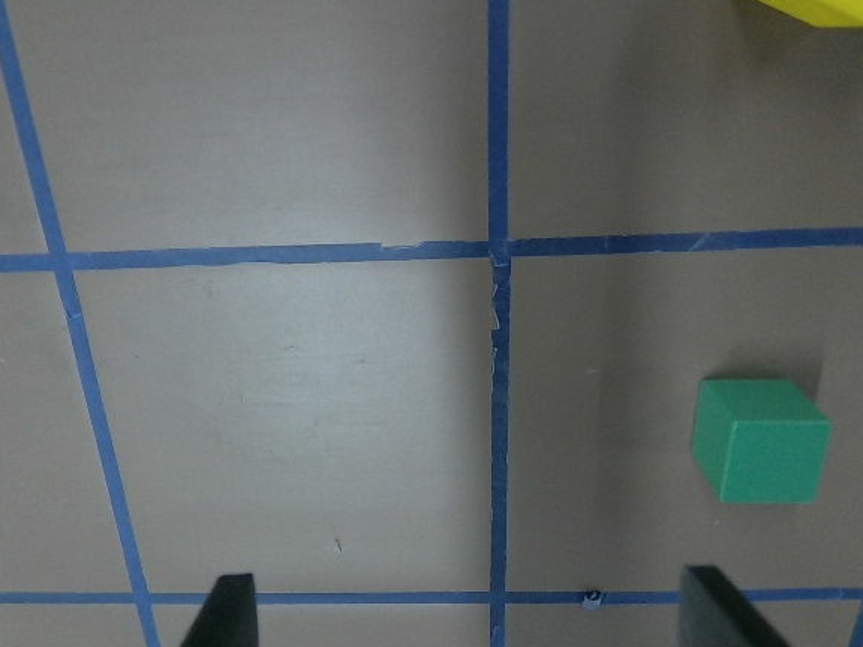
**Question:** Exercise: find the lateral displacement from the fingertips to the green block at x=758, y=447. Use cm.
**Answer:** right by 16.3

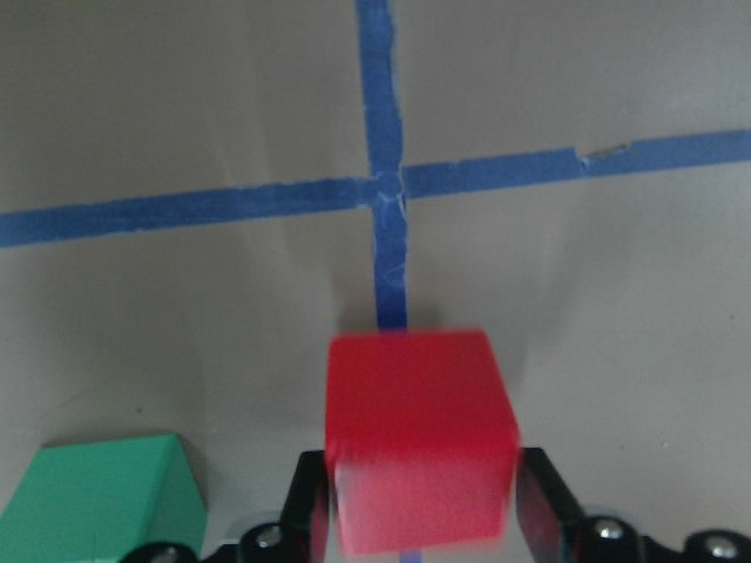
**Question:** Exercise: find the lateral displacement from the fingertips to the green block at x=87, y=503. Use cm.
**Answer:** left by 10.2

